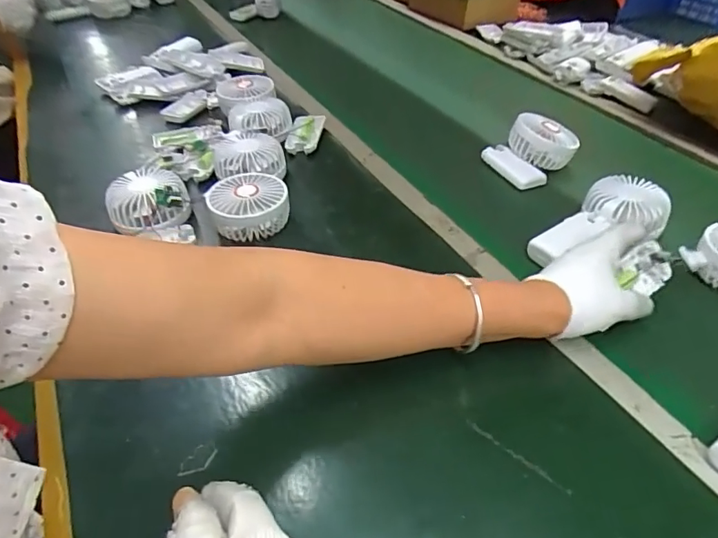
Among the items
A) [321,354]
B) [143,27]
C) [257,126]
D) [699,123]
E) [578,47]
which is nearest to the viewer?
[321,354]

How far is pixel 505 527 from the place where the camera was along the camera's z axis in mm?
326

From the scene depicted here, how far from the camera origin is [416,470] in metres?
0.351

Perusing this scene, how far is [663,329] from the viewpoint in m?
0.496

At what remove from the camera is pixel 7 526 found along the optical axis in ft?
0.781

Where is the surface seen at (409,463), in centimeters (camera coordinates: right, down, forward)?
(3.6, 13.8, 35.5)

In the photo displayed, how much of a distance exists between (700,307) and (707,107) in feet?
1.228

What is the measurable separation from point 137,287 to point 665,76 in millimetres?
936

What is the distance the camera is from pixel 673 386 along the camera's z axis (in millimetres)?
463

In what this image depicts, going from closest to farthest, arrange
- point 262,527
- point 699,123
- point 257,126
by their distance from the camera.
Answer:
1. point 262,527
2. point 257,126
3. point 699,123

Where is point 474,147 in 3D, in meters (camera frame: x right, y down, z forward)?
(0.187, -0.196, 0.808)

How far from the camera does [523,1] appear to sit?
1.228 meters

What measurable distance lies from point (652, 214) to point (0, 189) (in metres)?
0.580

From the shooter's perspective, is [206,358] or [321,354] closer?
[206,358]

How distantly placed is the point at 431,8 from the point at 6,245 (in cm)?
116.2

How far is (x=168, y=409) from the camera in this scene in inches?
15.60

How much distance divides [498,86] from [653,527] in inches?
34.69

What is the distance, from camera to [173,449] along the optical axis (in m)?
0.374

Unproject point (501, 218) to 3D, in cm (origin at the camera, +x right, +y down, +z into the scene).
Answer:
(22.8, -8.1, 80.2)

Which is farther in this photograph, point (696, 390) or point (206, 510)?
point (696, 390)

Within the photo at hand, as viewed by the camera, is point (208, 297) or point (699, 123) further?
point (699, 123)

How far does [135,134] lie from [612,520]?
840 mm

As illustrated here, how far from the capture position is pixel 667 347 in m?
0.483
